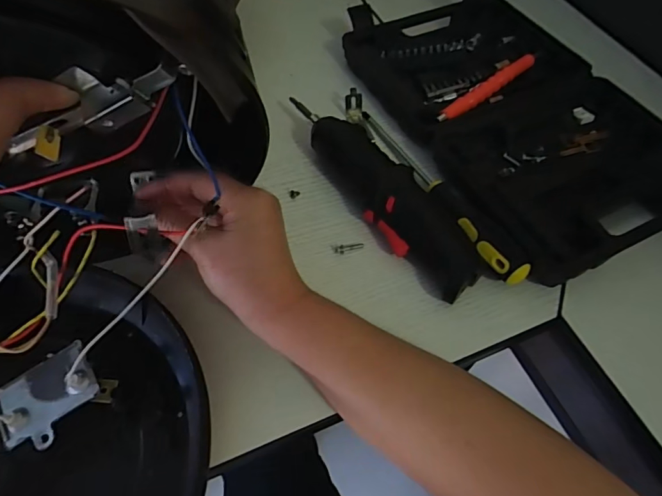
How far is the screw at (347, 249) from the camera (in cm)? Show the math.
Edge pixels: (332, 250), (364, 246)
Actual size ≈ 2.6 cm
Size in pixels = √((364 - 332)² + (250 - 246)²) = 32 px
Focal length ≈ 450 px
Depth = focal length · actual size / size in pixels = 450 · 2.6 / 32 = 36.6 cm
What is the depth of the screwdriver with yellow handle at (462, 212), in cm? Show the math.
Edge pixels: (348, 94), (525, 280)
Actual size ≈ 22.3 cm
Size in pixels = √((525 - 348)² + (280 - 94)²) = 257 px
Depth = focal length · actual size / size in pixels = 450 · 22.3 / 257 = 39.0 cm
